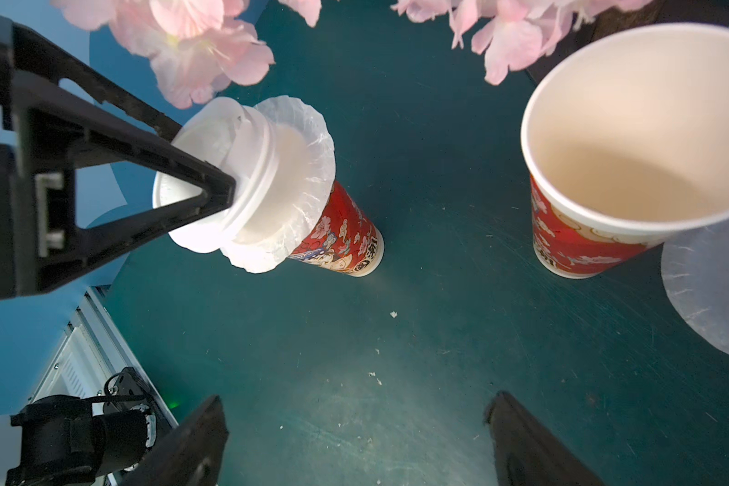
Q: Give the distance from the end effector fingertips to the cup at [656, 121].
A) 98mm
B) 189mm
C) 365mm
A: B
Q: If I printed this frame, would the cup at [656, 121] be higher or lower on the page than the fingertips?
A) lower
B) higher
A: B
